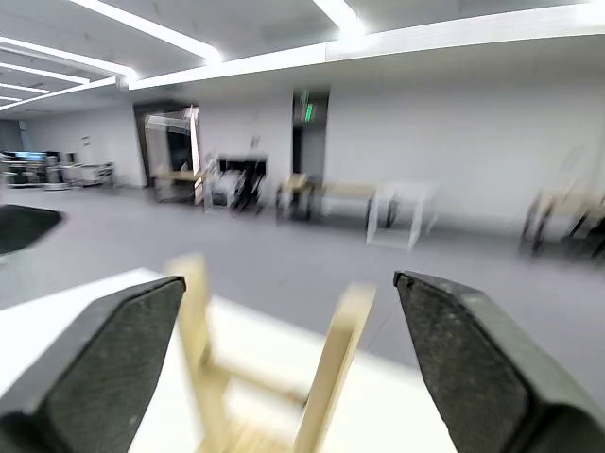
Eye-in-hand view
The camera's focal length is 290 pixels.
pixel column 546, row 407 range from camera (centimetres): 4.7
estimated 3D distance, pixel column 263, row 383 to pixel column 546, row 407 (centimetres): 19.6
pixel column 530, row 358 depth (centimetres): 5.4
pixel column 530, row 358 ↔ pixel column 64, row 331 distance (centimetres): 9.5
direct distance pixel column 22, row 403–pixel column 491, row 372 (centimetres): 8.4
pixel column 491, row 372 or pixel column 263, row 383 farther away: pixel column 263, row 383
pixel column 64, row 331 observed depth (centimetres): 6.1
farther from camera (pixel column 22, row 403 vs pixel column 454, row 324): pixel column 454, row 324
